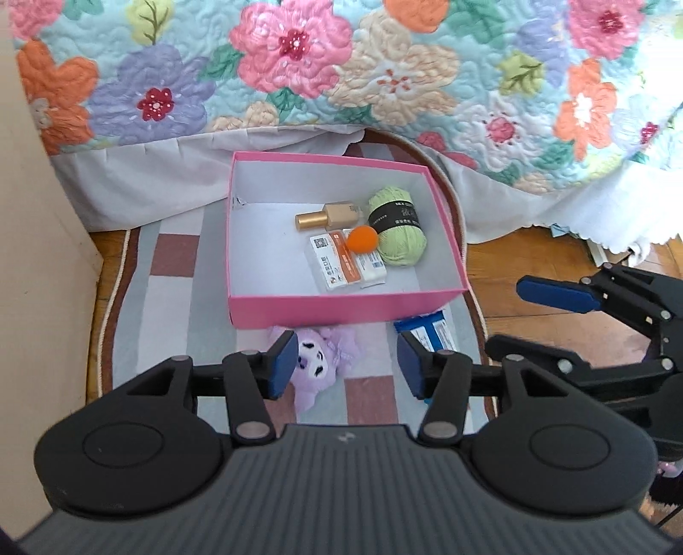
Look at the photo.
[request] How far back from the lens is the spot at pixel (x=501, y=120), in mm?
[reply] I'd say 360 millimetres.
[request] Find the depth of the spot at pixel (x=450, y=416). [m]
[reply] 0.062 metres, roughly.
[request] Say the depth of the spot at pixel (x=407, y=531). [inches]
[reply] Approximately 1.4 inches.
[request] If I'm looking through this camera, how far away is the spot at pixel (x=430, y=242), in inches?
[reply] 18.2 inches, roughly.
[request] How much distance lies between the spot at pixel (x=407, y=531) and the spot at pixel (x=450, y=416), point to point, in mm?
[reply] Close to 31 millimetres.
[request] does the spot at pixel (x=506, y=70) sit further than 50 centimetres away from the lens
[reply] No
